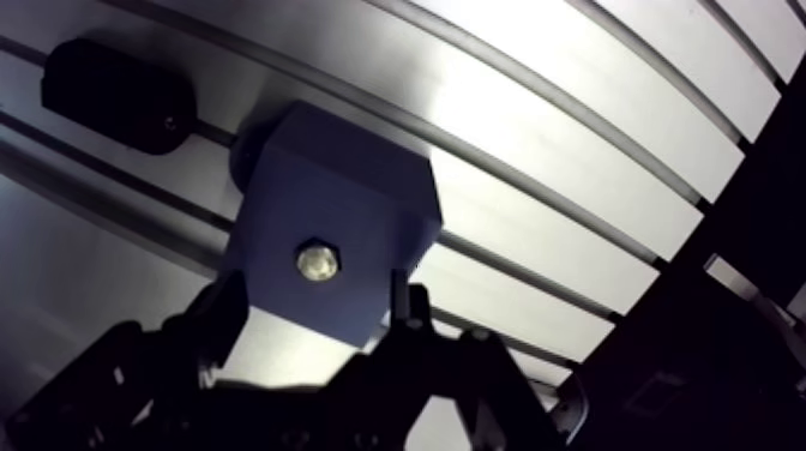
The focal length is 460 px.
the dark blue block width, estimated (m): 0.073
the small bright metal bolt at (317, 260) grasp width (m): 0.017
